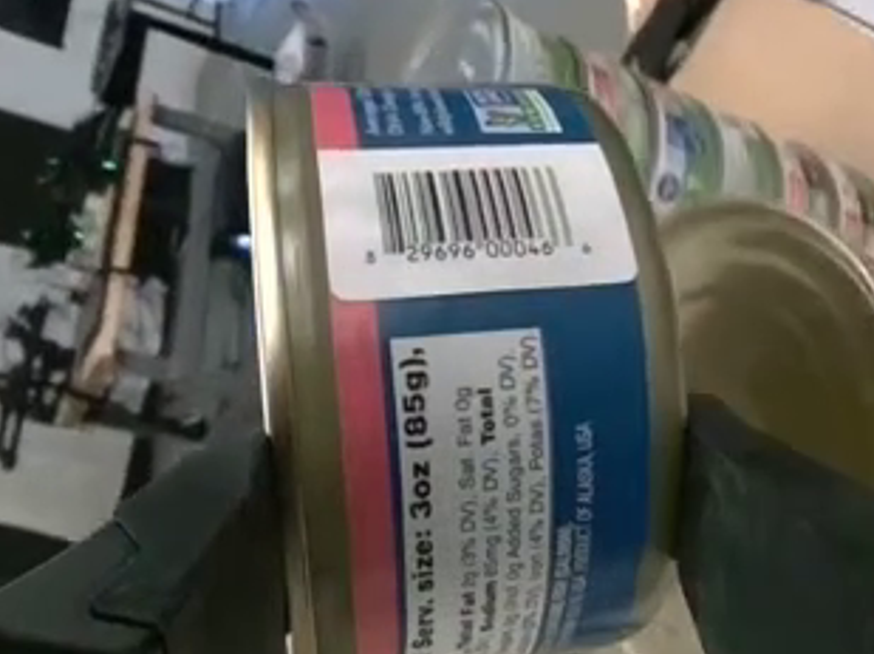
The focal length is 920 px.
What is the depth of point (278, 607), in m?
0.088
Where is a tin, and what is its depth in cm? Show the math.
Location: (470, 355)
Edges: (263, 398), (676, 355)
Apparent span = sqrt((676 - 263)**2 + (398 - 355)**2) = 415 px
True span ~ 4.2 cm
Depth = focal length * true span / apparent span = 920 * 4.2 / 415 = 9.3 cm
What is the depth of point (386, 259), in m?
0.089
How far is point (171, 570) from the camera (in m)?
0.066
